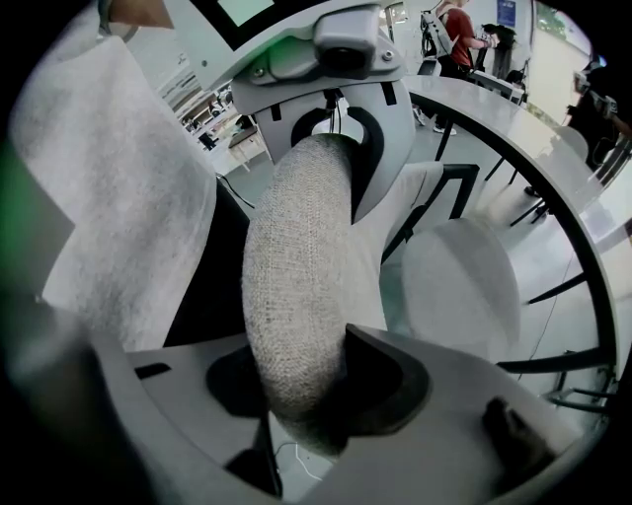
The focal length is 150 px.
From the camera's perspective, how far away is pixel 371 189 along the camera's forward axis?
115 millimetres

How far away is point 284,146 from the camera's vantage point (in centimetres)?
10.8

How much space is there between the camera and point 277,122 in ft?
0.297

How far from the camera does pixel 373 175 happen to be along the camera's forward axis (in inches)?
4.07

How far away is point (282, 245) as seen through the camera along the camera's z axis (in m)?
0.093
